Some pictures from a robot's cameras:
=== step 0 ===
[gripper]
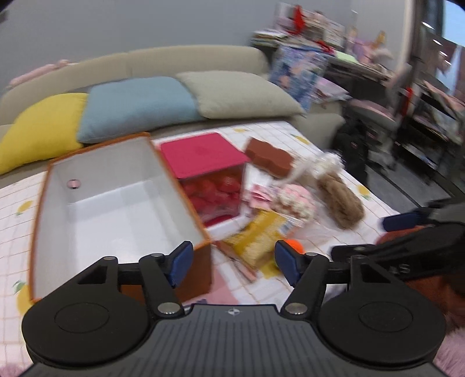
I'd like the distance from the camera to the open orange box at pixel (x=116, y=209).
15.3 in
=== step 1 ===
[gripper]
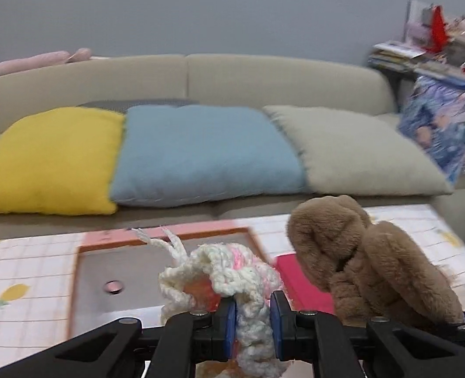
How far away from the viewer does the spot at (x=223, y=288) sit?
5.1 in
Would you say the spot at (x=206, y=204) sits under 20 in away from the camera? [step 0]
Yes
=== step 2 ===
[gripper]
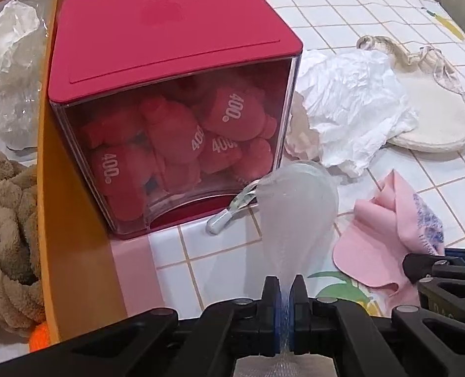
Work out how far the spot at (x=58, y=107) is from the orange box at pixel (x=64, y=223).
2.0 in
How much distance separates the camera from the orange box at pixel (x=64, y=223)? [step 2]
5.3 in
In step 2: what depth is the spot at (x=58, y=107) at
5.7 in
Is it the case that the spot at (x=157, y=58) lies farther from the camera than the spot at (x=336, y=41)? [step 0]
No
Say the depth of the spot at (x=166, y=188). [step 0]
13.7 in
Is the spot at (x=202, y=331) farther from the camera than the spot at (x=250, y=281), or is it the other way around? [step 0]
The spot at (x=250, y=281)
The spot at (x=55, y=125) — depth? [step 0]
20.1 in
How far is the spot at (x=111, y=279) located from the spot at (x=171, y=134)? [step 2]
3.5 in
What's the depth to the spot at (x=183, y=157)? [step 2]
8.0 in
